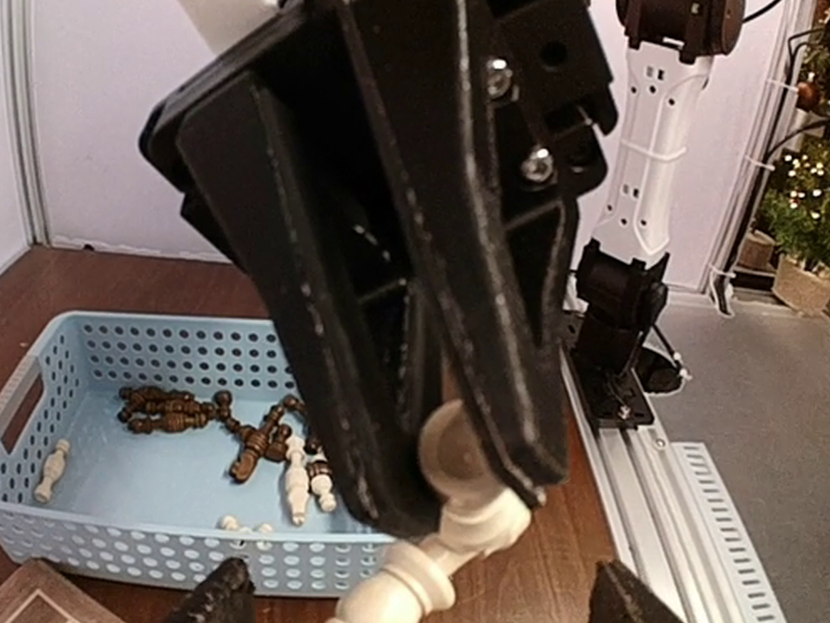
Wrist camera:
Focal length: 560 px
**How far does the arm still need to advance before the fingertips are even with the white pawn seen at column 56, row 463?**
213 millimeters

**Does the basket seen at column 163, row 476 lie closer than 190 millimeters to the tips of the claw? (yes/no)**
no

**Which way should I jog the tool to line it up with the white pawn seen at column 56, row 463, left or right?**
left

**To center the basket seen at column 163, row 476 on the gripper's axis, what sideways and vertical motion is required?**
left: 201 millimeters; down: 198 millimeters

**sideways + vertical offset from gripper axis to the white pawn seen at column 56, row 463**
left: 285 millimeters; down: 179 millimeters

